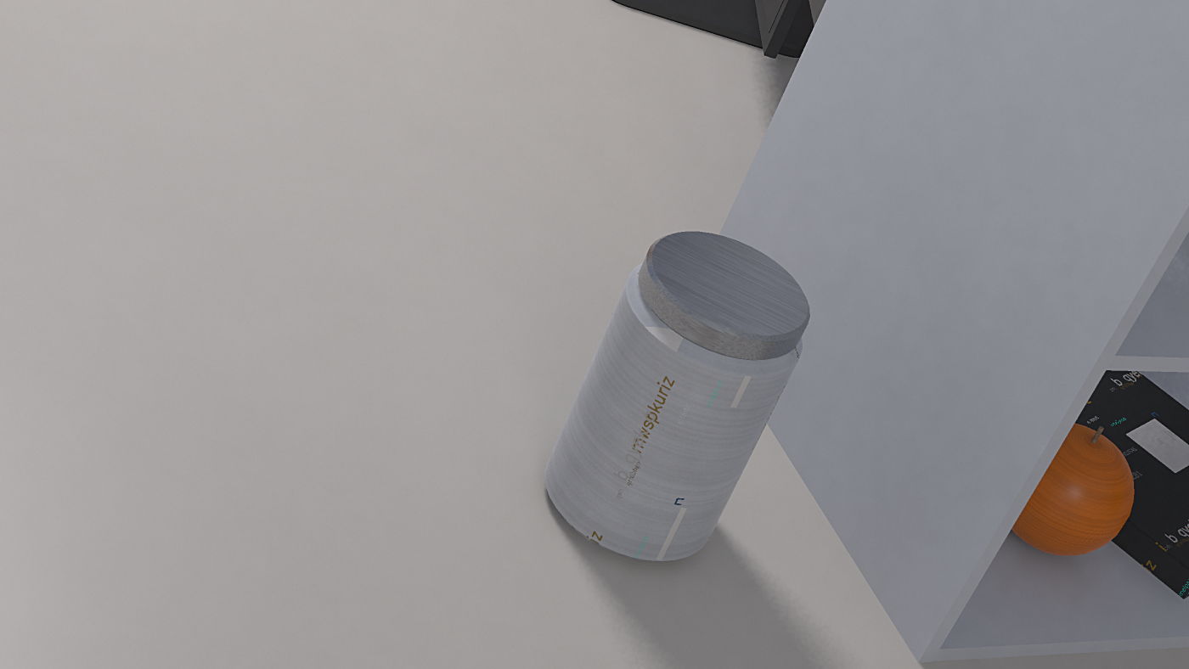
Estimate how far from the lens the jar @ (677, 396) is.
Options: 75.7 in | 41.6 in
41.6 in
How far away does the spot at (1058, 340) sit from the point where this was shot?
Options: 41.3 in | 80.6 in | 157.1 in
41.3 in
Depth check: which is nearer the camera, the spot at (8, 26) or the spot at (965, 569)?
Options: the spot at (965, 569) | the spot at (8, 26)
the spot at (965, 569)
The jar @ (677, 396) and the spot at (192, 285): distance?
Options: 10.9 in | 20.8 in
10.9 in
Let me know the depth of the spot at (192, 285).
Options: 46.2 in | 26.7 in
46.2 in
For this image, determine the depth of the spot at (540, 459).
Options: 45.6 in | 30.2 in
45.6 in
